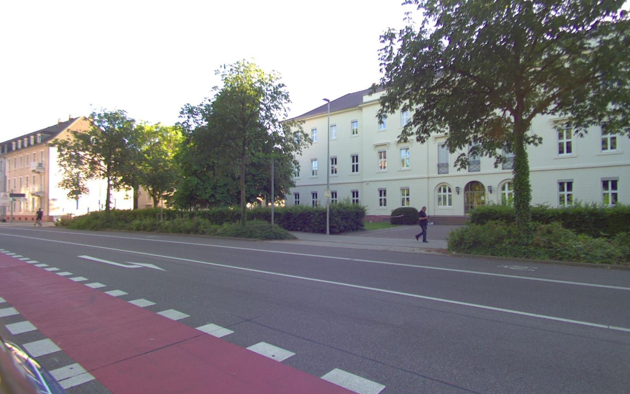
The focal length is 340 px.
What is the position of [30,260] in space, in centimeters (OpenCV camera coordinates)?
(-857, 187, 1024)

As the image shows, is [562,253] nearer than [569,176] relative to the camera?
Yes

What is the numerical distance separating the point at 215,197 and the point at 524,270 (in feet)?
90.8

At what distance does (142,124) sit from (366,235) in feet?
124

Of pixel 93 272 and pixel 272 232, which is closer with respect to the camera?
pixel 93 272

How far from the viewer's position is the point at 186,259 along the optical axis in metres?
10.4

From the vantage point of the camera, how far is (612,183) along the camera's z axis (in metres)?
25.4

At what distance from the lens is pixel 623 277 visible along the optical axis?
7.76m

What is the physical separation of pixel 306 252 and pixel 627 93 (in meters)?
9.95

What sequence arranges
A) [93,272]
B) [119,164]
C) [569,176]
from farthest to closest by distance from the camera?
[119,164] → [569,176] → [93,272]

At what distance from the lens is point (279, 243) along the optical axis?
54.2 feet

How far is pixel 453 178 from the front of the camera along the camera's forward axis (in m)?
32.6

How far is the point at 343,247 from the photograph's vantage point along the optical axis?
14701 millimetres

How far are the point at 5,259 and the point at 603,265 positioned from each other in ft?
56.8

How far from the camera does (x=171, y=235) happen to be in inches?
874

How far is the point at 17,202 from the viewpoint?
48057 millimetres

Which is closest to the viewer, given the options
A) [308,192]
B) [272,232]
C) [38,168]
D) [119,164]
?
[272,232]

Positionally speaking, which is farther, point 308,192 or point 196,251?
point 308,192

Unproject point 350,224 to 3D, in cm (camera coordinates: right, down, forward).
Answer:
(236, 182, 2316)

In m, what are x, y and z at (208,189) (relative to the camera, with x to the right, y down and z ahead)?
(-10.02, -0.66, 32.19)

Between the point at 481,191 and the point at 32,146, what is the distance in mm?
65984

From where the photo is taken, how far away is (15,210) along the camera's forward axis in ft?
189

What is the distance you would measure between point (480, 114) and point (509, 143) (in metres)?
3.59
